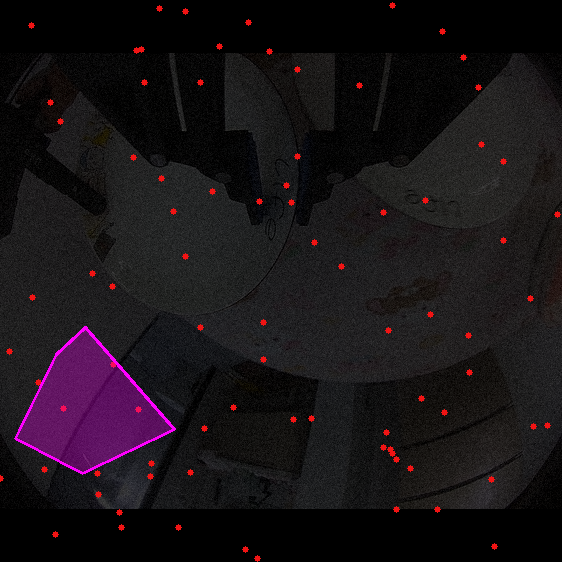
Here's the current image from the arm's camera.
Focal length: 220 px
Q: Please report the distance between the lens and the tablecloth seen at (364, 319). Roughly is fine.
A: 0.23 m
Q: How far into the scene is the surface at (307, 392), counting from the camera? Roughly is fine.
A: 1.68 m
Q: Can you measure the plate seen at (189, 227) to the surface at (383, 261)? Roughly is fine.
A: 0.17 m
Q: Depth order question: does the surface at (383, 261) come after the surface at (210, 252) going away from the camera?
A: Yes
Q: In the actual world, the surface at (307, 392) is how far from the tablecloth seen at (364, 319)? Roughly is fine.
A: 1.75 m
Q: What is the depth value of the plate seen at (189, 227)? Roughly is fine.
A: 0.16 m
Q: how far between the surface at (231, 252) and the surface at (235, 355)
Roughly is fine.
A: 1.63 m
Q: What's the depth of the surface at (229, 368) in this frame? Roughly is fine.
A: 1.74 m
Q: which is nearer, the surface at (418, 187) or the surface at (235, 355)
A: The surface at (418, 187)
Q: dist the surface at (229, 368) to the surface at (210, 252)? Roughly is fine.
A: 1.84 m
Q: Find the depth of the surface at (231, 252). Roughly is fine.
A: 0.15 m
